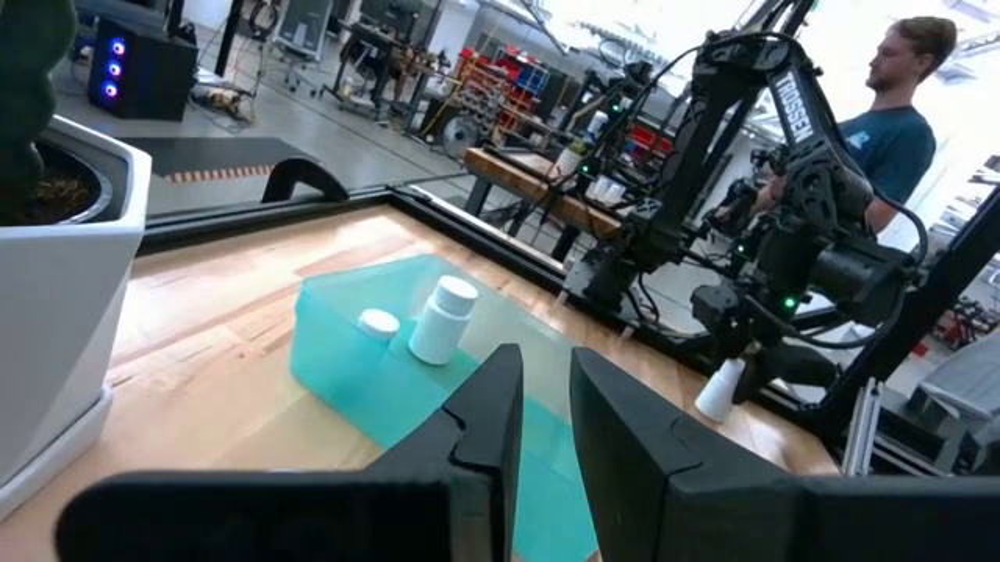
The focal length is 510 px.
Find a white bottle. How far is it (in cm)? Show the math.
Location: (446, 314)
Opposite edges: (425, 362), (461, 280)
Size in the image = sqrt((461 - 425)^2 + (362 - 280)^2) = 90 px
Actual size: about 7.9 cm
Distance = focal length * actual size / size in the image = 510 * 7.9 / 90 = 44.8 cm
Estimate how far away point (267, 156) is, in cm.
320.5
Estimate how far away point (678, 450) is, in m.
0.06
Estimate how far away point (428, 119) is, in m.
4.42
